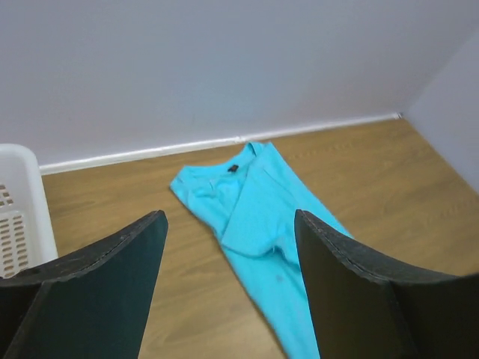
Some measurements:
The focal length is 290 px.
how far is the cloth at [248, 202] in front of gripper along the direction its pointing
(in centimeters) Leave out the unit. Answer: 22.6
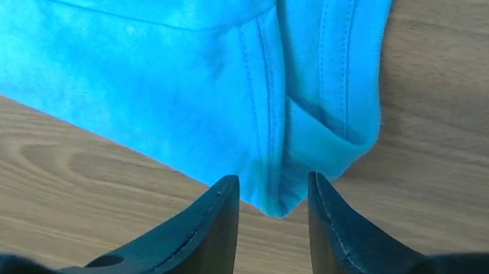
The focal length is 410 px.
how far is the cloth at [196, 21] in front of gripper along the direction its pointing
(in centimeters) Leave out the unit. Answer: 4.6
